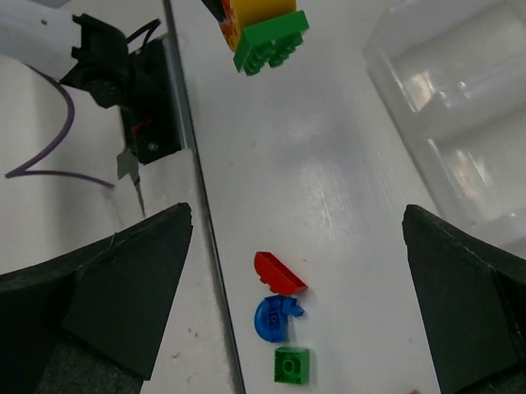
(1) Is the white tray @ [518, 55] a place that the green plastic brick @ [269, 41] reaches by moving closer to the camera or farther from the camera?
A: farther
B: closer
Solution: A
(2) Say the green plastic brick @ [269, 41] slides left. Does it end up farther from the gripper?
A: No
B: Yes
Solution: B
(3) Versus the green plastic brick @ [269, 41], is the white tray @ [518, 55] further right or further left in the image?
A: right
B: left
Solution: A
